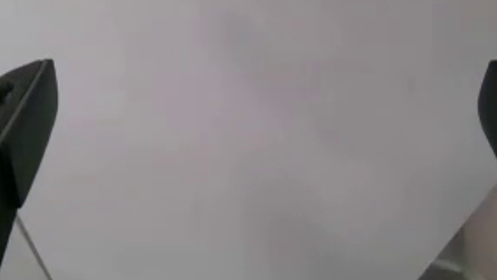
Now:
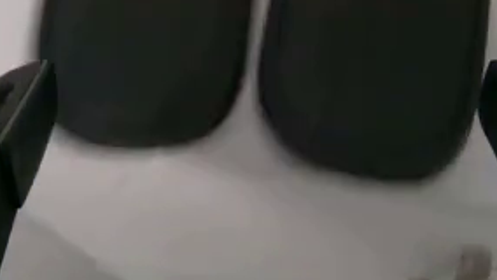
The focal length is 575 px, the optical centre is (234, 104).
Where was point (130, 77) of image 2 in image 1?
out of view
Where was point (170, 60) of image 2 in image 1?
out of view
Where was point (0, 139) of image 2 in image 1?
on the gripper
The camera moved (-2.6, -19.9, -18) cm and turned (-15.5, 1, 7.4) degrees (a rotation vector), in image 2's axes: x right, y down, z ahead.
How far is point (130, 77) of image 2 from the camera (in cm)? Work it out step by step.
In image 1: out of view, so can't triangulate
Depth ≈ 18.8 cm
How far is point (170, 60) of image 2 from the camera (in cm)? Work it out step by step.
In image 1: out of view, so can't triangulate
Depth ≈ 18.8 cm
